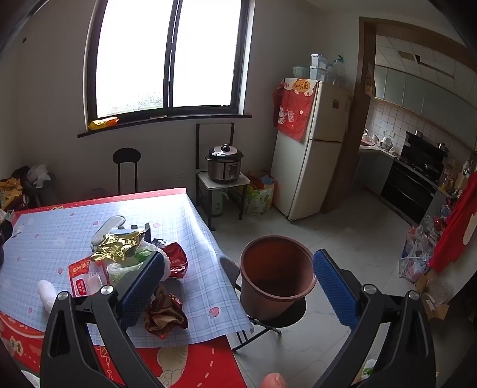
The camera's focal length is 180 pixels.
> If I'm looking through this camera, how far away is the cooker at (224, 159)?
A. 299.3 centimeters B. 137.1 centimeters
B
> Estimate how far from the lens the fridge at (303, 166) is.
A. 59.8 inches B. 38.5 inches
A
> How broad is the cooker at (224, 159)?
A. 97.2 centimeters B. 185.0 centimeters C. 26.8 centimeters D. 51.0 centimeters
C
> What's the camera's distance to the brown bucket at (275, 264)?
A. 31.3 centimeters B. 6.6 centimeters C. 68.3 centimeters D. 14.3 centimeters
C
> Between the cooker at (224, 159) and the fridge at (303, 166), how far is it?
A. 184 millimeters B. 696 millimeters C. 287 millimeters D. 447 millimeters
B
